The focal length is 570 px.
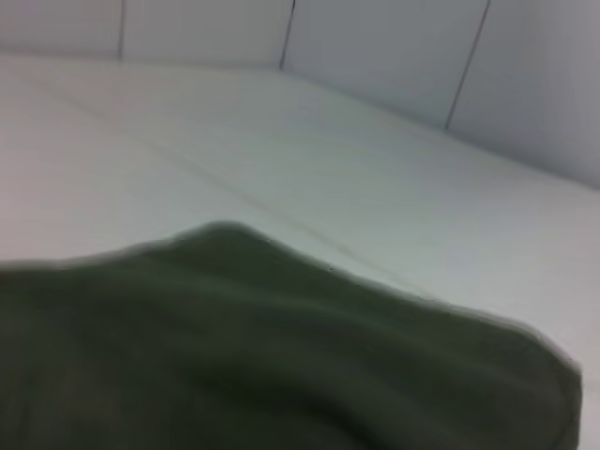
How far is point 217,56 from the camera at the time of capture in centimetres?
104.8

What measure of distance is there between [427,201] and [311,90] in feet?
1.741

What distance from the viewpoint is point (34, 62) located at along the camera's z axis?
76.4cm

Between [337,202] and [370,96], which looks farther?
[370,96]

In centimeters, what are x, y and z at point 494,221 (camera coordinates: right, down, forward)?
(20.1, -0.6, 60.9)

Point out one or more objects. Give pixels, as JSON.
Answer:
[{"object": "shirt", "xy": [263, 356]}]

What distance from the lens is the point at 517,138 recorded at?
92.8 cm

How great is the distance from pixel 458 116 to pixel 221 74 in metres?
0.421

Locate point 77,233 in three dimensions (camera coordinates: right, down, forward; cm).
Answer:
(-14.9, 0.5, 37.4)

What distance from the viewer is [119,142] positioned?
0.561 meters

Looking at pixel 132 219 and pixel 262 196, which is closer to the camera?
pixel 132 219

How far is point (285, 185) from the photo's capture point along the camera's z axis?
1.834 ft

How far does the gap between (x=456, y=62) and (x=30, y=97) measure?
2.180 feet

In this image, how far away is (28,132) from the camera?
527 mm

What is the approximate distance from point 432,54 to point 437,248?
0.591 metres

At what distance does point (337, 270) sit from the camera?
1.344 ft

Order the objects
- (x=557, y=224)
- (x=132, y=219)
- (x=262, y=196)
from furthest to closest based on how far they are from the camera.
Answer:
(x=557, y=224) > (x=262, y=196) > (x=132, y=219)

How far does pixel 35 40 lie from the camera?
795 millimetres
